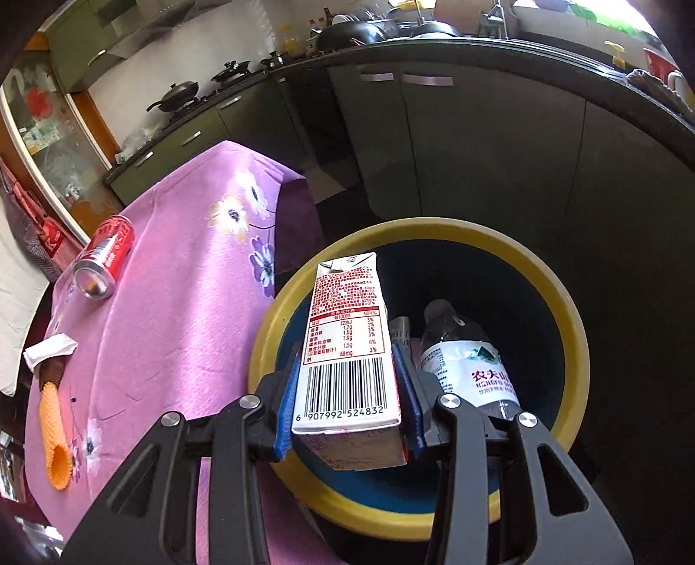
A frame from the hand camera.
The depth of the spot at pixel column 321, row 115 is 99 cm.
From where the picture was taken, the white label near column 467, row 355 is about 17 cm away.
Measured from the camera, the spot at pixel column 358, row 105 is 68 cm away.
The camera sees the spot at pixel column 527, row 139 at a depth of 28 cm.
